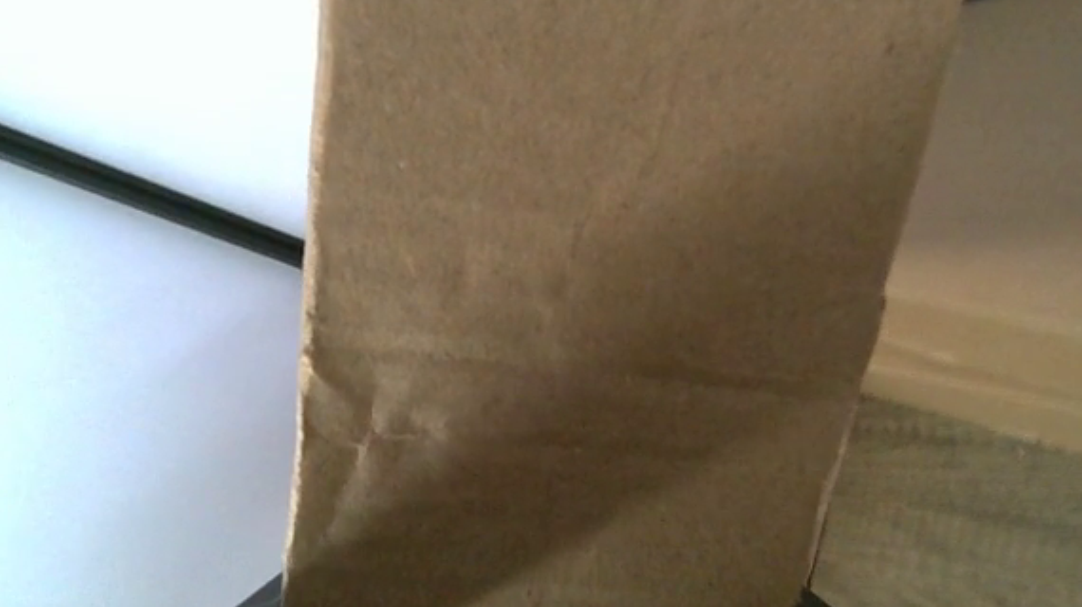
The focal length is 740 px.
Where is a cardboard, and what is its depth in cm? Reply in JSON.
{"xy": [623, 114], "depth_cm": 6.2}
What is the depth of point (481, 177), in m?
0.06
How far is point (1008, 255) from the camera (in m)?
0.18
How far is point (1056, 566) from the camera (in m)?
0.24
